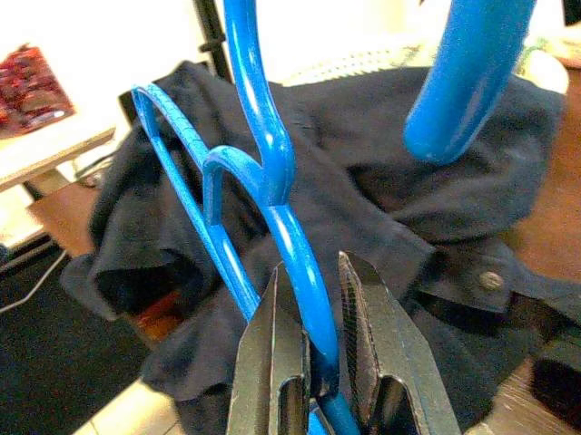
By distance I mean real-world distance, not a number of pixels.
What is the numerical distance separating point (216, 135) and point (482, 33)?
0.182m

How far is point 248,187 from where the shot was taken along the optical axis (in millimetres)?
86

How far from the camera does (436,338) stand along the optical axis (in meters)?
0.212

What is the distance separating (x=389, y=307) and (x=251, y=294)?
6.8 centimetres

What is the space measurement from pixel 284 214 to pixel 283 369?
3.1 centimetres

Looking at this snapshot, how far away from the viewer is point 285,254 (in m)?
0.076

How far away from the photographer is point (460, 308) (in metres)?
0.225

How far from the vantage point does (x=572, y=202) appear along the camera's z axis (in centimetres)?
30.4

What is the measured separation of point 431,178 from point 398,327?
164mm

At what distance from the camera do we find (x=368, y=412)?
0.069 m

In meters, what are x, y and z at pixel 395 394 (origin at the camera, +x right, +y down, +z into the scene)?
(0.019, 0.032, 0.064)

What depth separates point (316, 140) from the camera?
23.6 centimetres

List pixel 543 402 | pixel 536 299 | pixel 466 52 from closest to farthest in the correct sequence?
pixel 466 52 < pixel 543 402 < pixel 536 299

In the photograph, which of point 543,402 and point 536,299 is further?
point 536,299

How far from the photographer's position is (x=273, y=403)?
6.1 cm

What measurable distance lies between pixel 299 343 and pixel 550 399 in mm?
192

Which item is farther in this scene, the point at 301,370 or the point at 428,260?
the point at 428,260

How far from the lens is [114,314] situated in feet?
0.883

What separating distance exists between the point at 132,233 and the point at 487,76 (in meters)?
0.230

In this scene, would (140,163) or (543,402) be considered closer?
(543,402)

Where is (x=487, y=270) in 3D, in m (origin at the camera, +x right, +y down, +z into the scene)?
(0.115, 0.033, 0.212)

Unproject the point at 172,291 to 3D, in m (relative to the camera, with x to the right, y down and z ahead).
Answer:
(-0.094, 0.063, 0.296)

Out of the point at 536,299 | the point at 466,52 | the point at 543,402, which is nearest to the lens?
the point at 466,52
